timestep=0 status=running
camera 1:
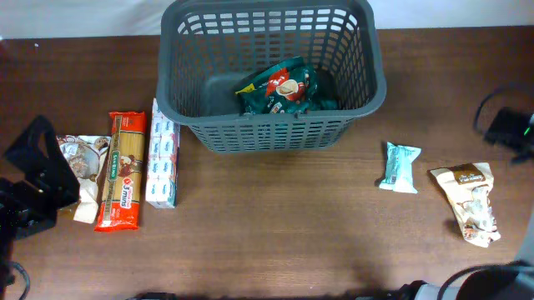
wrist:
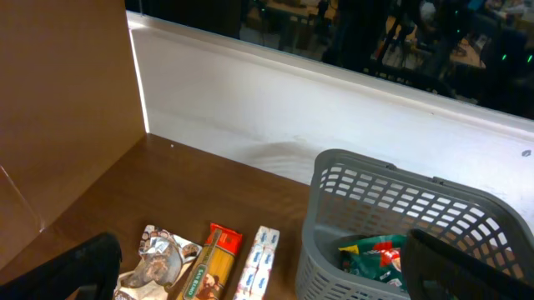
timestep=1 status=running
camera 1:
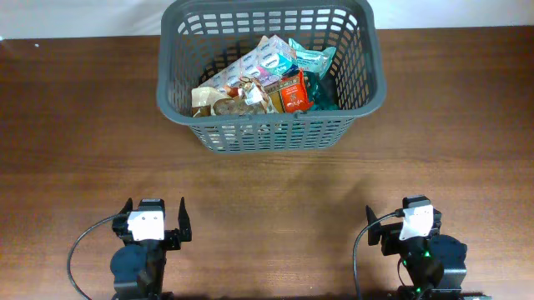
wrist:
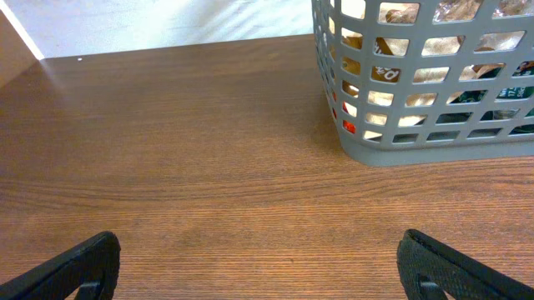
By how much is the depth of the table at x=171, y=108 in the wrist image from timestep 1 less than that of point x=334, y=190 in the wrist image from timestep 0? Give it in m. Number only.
0.254
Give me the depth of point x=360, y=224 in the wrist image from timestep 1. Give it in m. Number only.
0.248
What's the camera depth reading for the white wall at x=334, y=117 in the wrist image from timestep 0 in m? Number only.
0.725
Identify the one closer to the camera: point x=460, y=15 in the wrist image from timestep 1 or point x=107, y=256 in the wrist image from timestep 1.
point x=107, y=256 in the wrist image from timestep 1
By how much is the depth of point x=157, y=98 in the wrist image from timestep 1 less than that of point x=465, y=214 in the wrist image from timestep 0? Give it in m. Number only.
0.185
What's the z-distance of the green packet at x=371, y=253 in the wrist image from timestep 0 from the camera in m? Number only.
0.636
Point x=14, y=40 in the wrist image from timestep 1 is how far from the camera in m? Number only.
0.564
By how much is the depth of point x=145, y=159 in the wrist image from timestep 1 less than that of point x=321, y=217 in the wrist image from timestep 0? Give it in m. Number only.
0.395
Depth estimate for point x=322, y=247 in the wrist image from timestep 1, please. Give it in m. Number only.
0.236
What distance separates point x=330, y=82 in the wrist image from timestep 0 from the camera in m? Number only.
0.668
